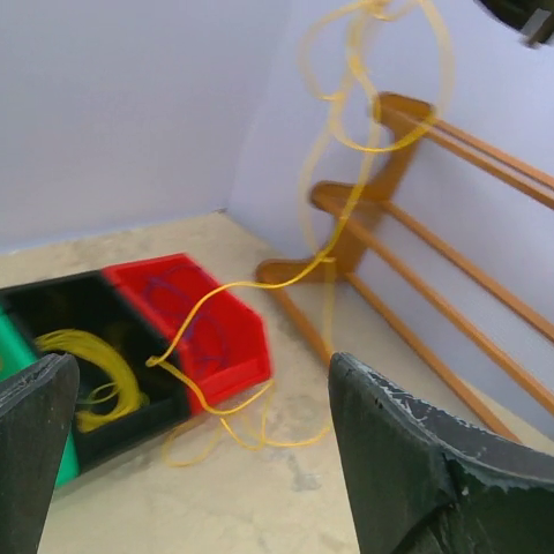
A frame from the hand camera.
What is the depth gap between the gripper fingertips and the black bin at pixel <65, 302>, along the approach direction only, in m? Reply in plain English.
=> In the gripper's forward direction, the gap from the tips to the black bin at pixel <65, 302> measures 0.247 meters.
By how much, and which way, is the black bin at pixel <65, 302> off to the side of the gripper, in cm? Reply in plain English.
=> The TCP must translate sideways to align with the black bin at pixel <65, 302>, by 15.8 centimeters left.
